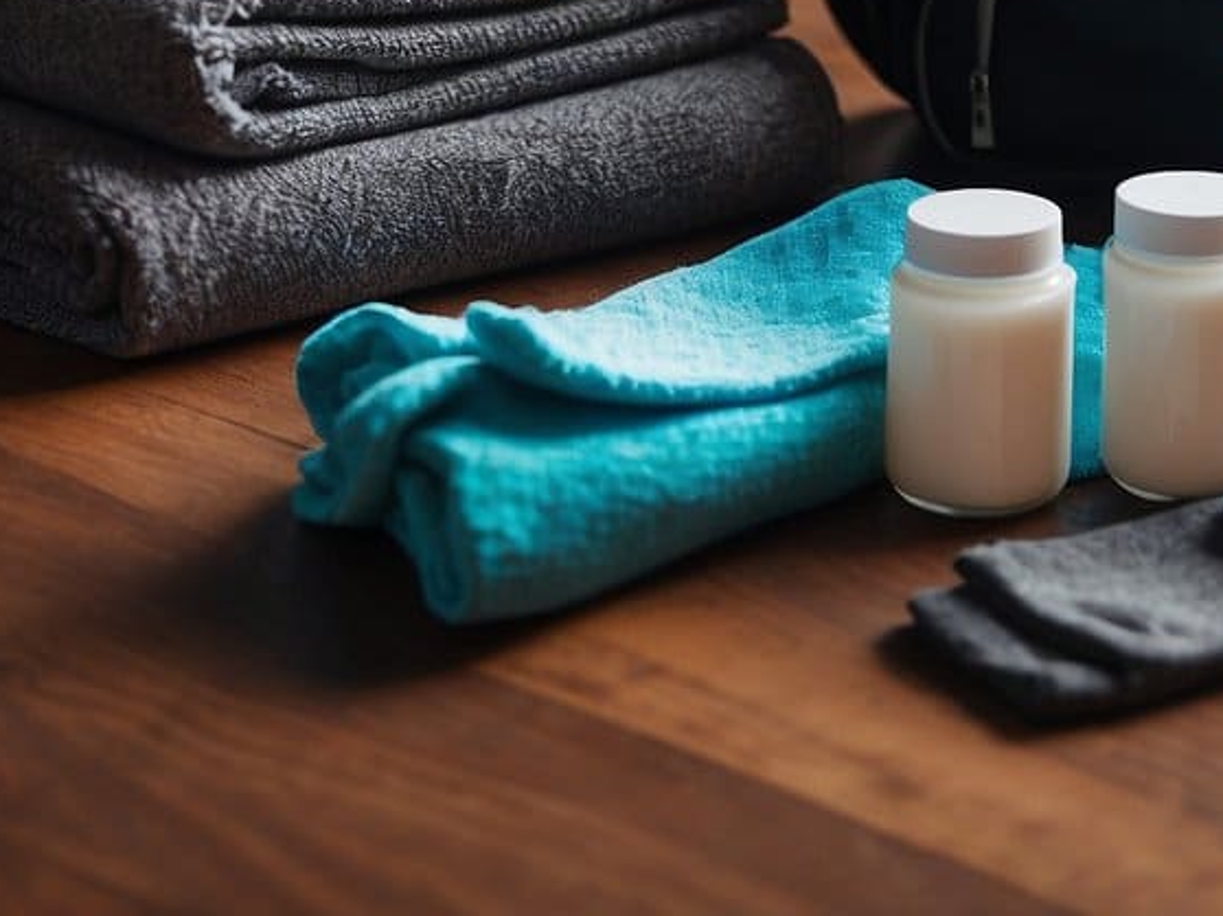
the gray folded towel @ (336, 204) depth from viewpoint	5.1 ft
estimated depth of the teal folded towel @ (623, 415)	4.7 ft
